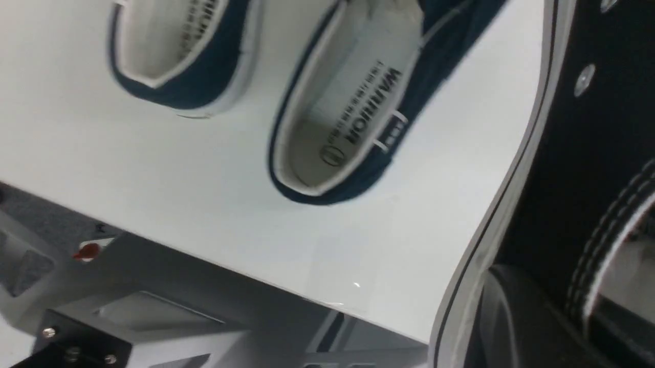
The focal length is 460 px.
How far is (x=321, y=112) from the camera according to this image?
0.29 meters

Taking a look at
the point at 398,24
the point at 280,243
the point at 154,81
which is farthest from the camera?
the point at 280,243

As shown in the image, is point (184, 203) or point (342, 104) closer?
point (342, 104)

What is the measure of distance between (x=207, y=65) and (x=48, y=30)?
0.16 metres

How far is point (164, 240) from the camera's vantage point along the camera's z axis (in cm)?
33.1

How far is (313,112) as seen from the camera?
0.29 m

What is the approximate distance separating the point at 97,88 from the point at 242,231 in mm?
142

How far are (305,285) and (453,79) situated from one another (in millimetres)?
169

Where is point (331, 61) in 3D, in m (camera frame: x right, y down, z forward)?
(-0.003, -0.079, 0.278)

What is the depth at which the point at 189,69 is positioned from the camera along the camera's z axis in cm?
24.4

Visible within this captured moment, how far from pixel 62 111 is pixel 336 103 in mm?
199

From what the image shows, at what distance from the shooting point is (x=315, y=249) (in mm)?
317

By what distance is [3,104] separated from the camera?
0.34 metres

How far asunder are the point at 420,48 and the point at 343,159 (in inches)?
3.19

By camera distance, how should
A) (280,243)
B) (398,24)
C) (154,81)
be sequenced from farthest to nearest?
1. (280,243)
2. (398,24)
3. (154,81)

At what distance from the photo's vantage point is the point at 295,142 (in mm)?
289

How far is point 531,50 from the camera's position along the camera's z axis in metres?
0.29

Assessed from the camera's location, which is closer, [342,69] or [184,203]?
[342,69]

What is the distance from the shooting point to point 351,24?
272mm

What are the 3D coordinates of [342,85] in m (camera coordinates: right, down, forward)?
(0.003, -0.066, 0.286)

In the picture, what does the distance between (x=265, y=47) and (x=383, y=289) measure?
0.18m

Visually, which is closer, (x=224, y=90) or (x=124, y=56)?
(x=124, y=56)

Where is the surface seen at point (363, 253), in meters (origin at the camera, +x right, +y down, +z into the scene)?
(0.018, 0.041, 0.313)
